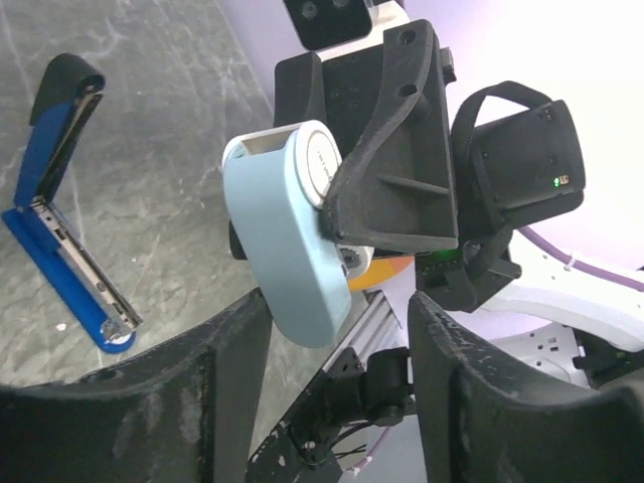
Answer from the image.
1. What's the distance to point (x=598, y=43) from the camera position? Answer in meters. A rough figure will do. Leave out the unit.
0.58
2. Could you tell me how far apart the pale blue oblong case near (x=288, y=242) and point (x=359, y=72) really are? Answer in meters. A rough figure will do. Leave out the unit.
0.12
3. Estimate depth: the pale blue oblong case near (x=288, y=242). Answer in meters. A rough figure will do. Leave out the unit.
0.12
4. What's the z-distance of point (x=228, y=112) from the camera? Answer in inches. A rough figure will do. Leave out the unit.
27
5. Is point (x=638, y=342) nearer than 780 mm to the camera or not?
Yes
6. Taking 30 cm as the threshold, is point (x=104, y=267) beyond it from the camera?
Yes
